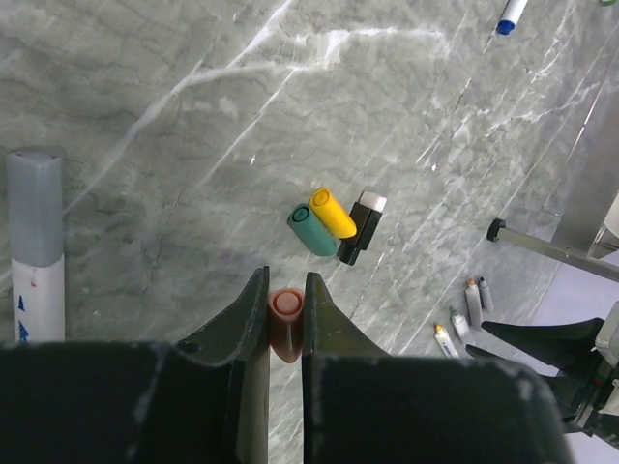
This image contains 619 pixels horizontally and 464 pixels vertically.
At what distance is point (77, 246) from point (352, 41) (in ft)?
0.442

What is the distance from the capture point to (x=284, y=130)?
0.157 meters

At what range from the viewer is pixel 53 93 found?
0.333 ft

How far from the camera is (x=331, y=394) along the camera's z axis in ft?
0.107

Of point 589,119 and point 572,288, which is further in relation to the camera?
point 572,288

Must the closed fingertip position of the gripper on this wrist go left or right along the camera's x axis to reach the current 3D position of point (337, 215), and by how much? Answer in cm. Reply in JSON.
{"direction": "right", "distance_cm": 2.0}

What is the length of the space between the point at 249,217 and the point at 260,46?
6.7 cm

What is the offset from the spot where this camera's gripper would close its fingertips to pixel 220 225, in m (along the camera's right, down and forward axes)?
(-0.030, -0.021, 0.005)

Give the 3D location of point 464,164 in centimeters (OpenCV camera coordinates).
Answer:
(11.5, -5.1, 27.7)

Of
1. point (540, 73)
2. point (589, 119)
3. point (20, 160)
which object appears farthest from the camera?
point (589, 119)

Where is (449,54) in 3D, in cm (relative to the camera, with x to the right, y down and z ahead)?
(8.0, -10.2, 21.3)

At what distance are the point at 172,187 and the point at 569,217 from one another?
1.105ft

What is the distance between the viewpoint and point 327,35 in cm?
15.4

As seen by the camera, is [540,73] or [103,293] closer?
[103,293]

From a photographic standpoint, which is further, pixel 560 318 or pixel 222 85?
pixel 560 318

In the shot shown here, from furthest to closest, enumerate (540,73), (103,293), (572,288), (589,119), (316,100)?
(572,288) → (589,119) → (540,73) → (316,100) → (103,293)

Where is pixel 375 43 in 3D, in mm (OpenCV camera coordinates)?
(31, -88, 173)

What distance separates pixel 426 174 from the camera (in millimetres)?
246

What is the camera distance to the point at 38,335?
0.377 ft

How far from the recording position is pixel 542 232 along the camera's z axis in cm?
49.8

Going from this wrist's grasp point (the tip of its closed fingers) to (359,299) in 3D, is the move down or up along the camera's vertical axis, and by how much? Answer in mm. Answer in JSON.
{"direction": "down", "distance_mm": 25}

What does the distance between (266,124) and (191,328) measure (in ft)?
0.303

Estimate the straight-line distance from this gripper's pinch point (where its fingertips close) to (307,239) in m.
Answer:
0.038

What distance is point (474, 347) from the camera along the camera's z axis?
461 mm

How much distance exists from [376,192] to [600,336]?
20.6 cm

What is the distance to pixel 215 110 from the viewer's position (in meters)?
0.134
